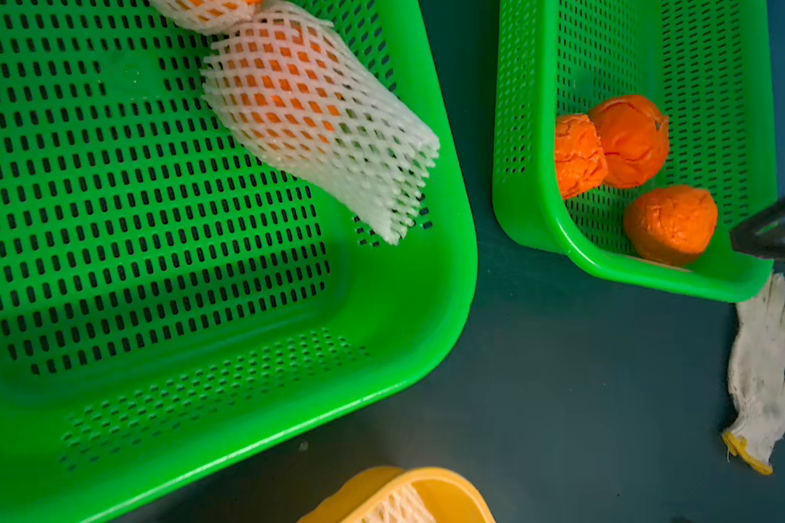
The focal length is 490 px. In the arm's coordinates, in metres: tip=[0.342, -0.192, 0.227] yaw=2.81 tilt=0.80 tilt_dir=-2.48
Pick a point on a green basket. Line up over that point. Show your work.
Green basket: at (41, 304)
Going straight down, the gripper lands at: (270, 426)
Offset right in the image: about -0.091 m
Offset up in the image: about 0.049 m
Image right, in the arm's axes = (cos(yaw), sin(yaw)) = (cos(2.81), sin(2.81)) = (-0.946, 0.326)
Image up, in the arm's axes = (-sin(yaw), cos(yaw)) = (-0.326, -0.946)
Move = offset right * image right + offset up * image up = -0.091 * (-0.946, 0.326) + 0.049 * (-0.326, -0.946) = (0.070, -0.076) m
New position = tip + move = (0.342, -0.192) + (0.070, -0.076) = (0.412, -0.268) m
Length of the move = sqrt(0.070^2 + (-0.076)^2) = 0.103 m
Lined up before the move (within 0.02 m)? 0.103 >= 0.02, so no
